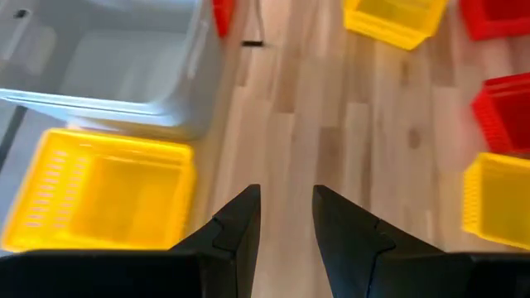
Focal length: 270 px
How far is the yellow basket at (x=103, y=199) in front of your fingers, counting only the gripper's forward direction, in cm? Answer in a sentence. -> The yellow basket at (x=103, y=199) lies ahead of the gripper tips, along the gripper axis, by 15.8 cm.
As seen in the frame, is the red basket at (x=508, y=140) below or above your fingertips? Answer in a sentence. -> The red basket at (x=508, y=140) appears above the fingertips in the frame.
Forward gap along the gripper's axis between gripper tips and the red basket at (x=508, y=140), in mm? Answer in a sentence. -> Moving straight along its axis, the tool tip reaches the level of the red basket at (x=508, y=140) after 252 mm.
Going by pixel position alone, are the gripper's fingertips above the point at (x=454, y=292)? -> Yes.
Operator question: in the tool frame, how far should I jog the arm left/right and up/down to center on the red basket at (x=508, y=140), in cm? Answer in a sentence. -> The alignment correction needed for the red basket at (x=508, y=140) in gripper coordinates is 32.1 cm to the right and 5.5 cm down.
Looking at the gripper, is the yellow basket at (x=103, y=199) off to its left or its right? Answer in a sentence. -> To reach the yellow basket at (x=103, y=199), the hand has to go left.
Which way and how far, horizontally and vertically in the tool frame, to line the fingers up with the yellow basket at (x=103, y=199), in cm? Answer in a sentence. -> To line the gripper up with the yellow basket at (x=103, y=199) in its own frame, it should move 18.9 cm to the left and 9.3 cm down.
